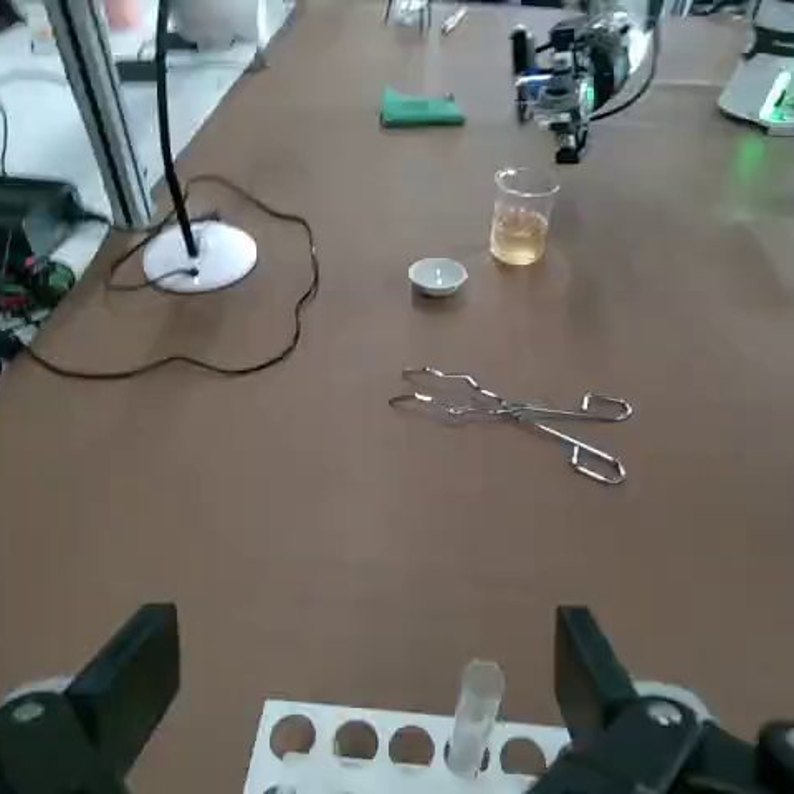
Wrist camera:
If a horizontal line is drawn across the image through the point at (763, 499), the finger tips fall below it.
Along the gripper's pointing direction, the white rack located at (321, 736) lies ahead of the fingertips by 15.4 cm.
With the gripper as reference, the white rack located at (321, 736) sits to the left.
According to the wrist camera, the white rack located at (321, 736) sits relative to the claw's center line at 13.9 cm down.
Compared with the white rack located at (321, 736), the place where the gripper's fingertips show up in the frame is higher.
